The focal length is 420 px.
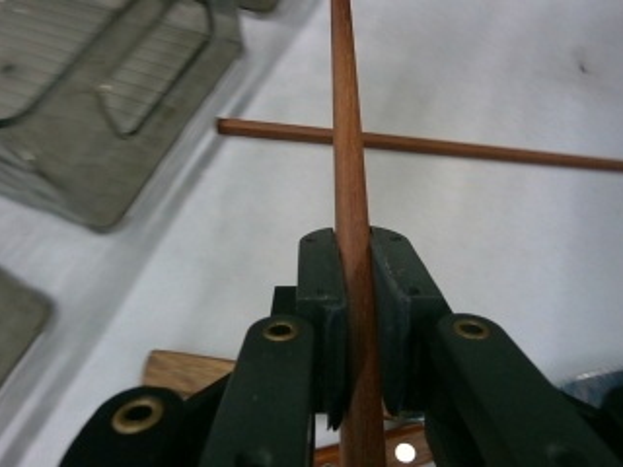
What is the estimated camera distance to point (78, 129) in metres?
0.16

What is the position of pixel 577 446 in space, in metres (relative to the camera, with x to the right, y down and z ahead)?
(0.029, 0.023, 0.045)

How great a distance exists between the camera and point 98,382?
17.1 centimetres

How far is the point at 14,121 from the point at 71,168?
30 mm

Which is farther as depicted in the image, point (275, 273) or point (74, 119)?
point (275, 273)

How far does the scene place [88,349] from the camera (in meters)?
0.18

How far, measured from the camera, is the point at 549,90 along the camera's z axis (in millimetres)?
242

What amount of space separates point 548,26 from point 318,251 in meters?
0.27

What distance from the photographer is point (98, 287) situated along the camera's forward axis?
0.626ft

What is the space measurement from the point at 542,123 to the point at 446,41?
3.21 inches

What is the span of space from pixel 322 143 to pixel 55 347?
0.16 m

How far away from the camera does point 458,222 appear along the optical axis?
0.660 ft

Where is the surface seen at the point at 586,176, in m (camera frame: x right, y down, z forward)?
(0.140, -0.029, 0.212)

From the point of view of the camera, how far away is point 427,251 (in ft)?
0.64

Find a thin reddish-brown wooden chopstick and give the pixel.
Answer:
(349, 176)

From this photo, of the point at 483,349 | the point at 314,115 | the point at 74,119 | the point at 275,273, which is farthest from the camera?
the point at 314,115

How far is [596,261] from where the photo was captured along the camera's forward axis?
0.19m

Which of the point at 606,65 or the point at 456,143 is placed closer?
the point at 456,143
